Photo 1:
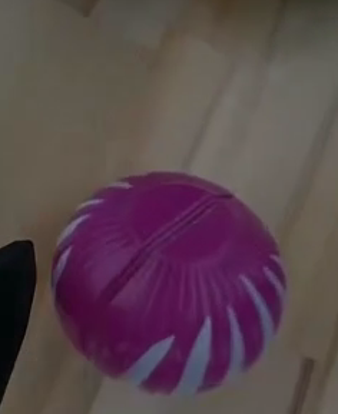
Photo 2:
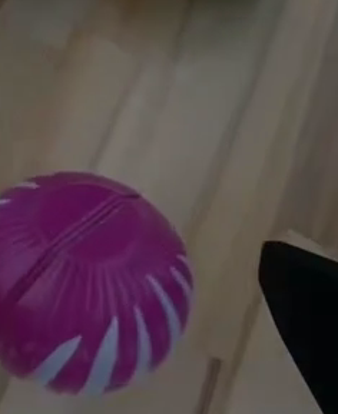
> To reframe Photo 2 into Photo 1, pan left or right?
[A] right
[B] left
B
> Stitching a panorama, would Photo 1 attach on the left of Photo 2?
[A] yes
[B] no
A
